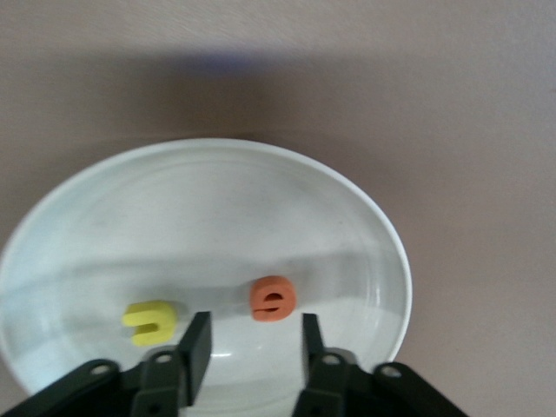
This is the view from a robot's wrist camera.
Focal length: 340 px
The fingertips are 2.9 centimeters off the table.
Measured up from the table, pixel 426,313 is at 0.0 centimeters.
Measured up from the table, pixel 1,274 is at 2.8 centimeters.
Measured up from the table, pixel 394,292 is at 1.9 centimeters.
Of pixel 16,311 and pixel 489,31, pixel 489,31 is lower.
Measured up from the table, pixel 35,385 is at 2.6 centimeters.
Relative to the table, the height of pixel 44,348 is 1.9 centimeters.
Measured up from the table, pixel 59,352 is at 1.6 centimeters.
